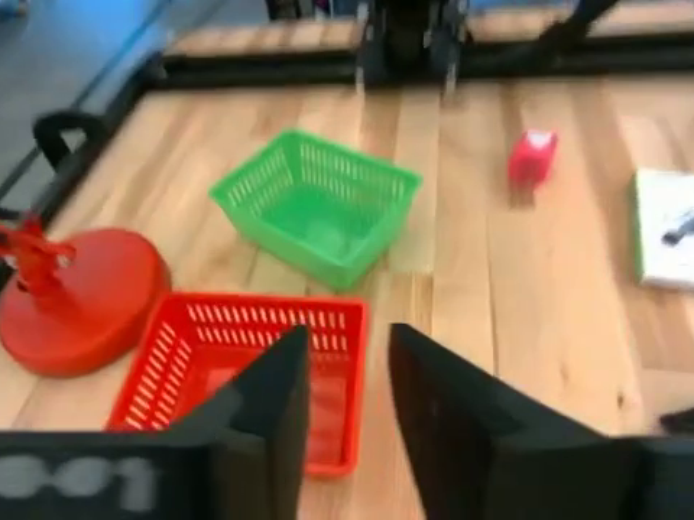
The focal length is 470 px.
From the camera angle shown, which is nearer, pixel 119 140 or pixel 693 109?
pixel 693 109

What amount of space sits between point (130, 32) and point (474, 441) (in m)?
3.70

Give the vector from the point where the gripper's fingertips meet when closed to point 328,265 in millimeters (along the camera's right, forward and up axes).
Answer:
(-16, 247, 16)

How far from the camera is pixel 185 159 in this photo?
0.54 meters

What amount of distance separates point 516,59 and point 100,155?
517 millimetres

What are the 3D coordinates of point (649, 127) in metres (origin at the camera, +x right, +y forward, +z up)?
(0.308, 0.500, 0.135)

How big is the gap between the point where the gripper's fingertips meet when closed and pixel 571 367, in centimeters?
28.1

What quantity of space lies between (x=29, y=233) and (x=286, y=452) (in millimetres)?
364

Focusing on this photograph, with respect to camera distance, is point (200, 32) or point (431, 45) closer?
point (431, 45)

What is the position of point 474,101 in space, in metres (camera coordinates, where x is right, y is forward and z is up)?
(0.148, 0.561, 0.185)

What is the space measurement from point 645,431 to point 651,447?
1.080 feet

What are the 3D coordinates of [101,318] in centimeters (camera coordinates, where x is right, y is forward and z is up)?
(-19.8, 36.2, -4.7)

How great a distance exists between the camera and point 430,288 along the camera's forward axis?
0.39m

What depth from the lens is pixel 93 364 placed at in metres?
0.35

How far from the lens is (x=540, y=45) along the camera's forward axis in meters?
0.55

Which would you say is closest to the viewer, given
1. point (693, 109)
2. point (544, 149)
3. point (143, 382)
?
point (143, 382)

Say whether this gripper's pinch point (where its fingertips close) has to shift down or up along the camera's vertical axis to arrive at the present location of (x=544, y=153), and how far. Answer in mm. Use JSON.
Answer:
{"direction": "up", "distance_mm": 116}

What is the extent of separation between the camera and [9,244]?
33.1 cm

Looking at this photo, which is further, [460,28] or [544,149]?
[460,28]

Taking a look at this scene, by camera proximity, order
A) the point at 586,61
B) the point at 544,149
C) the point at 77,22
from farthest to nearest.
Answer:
the point at 77,22 > the point at 586,61 > the point at 544,149

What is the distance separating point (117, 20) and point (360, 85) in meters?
3.44

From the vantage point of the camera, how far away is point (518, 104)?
0.55 m

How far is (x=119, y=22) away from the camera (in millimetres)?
3201

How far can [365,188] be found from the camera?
433 mm

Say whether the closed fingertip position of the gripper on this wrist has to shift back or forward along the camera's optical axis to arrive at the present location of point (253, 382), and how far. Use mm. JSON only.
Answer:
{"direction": "back", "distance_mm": 35}

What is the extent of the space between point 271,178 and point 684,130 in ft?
1.36

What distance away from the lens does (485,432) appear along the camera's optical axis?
62 millimetres
